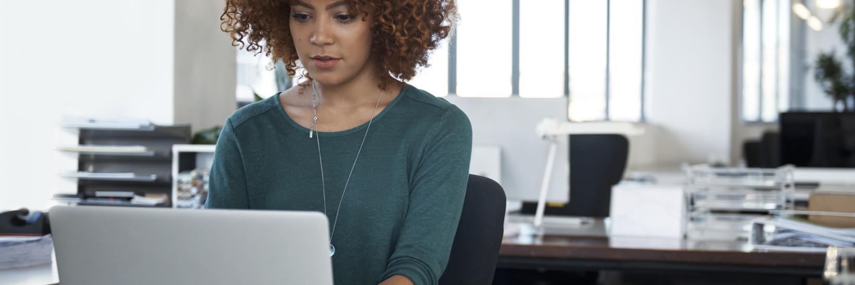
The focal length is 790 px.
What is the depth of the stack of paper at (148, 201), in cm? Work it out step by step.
Edges: (131, 199), (165, 202)
Actual span ~ 11.3 cm
Span in the image = sqrt((165 - 131)**2 + (202 - 199)**2) = 34 px
Distance = focal length * actual span / span in the image = 790 * 11.3 / 34 = 262.6 cm
